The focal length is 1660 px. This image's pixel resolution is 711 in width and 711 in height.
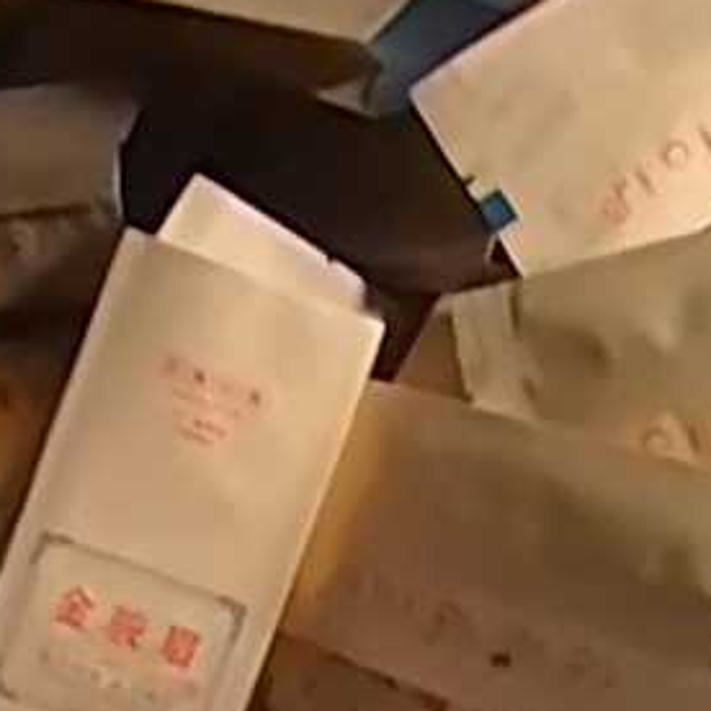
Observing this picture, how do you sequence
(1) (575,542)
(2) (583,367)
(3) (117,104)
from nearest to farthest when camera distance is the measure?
(1) (575,542) < (2) (583,367) < (3) (117,104)

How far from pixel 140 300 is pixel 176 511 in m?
0.040

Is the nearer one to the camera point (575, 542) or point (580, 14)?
point (575, 542)

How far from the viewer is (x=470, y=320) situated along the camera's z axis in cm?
32.3

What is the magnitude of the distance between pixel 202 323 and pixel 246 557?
0.045 meters

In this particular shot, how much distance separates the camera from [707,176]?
12.53 inches

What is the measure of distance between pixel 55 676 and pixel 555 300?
11.8 cm

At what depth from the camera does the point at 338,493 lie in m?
0.319

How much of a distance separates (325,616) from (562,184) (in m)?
0.094

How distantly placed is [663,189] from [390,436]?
0.069 metres

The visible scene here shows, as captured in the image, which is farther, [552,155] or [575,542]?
[552,155]

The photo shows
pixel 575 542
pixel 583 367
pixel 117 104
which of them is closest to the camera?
pixel 575 542

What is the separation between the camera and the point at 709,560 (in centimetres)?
25.8

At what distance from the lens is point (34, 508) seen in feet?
1.030

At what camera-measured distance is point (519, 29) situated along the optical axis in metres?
0.321

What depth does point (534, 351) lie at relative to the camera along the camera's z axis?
1.027ft

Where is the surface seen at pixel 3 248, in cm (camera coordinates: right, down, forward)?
(-7.8, -2.4, 36.8)

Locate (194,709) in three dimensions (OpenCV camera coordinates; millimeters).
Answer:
(-31, 68, 313)

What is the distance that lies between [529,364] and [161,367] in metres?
0.069

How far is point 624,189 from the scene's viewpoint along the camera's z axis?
0.316 metres

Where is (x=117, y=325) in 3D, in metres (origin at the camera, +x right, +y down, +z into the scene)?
(-0.045, -0.006, 0.311)

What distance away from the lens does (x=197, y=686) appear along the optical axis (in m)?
0.313

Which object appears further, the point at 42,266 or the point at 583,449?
the point at 42,266
